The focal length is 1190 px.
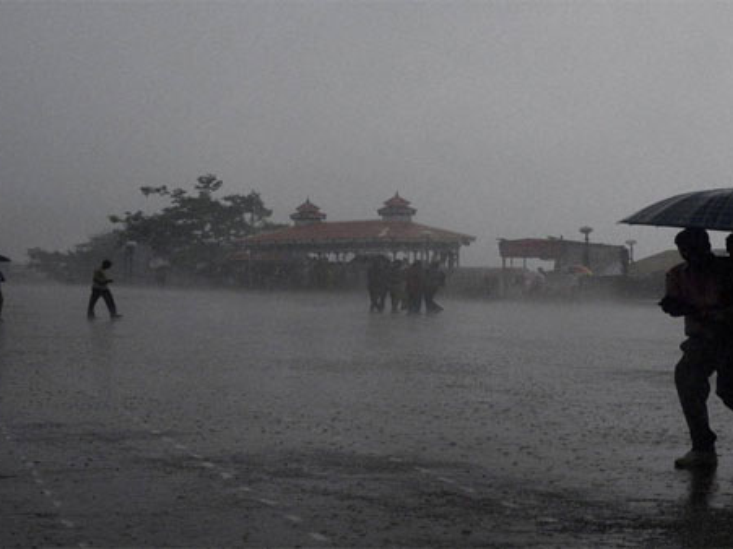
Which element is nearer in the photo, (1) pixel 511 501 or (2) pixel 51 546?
(2) pixel 51 546

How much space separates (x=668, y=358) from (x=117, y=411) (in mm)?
9769

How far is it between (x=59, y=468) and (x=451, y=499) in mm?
2387

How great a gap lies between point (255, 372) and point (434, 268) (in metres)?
20.4

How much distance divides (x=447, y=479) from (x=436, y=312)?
2753cm

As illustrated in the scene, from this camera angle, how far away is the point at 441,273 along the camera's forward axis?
34.8 meters

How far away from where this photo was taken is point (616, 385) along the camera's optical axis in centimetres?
1267

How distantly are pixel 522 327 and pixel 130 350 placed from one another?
1133 centimetres

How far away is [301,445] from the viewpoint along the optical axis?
316 inches

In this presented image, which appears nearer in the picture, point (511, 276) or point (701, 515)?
point (701, 515)

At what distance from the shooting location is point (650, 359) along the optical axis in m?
16.7

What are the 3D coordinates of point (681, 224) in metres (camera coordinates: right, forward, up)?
(1.97, 7.43, 0.31)

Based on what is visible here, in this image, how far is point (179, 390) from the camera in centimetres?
1160

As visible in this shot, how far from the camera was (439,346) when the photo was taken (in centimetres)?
1890

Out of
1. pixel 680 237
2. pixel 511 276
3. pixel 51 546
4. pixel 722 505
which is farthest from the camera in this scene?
pixel 511 276

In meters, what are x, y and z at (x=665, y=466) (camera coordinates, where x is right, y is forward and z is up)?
(1.85, 7.33, -1.19)

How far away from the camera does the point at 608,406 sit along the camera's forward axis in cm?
1063

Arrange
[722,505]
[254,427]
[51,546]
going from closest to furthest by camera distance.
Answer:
[51,546] < [722,505] < [254,427]

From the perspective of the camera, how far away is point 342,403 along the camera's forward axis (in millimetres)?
10611

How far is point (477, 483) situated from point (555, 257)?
51570mm

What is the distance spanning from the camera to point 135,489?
20.9 ft

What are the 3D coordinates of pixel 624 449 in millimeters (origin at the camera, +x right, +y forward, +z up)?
(1752, 8046, -1185)

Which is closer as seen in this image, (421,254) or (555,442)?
(555,442)
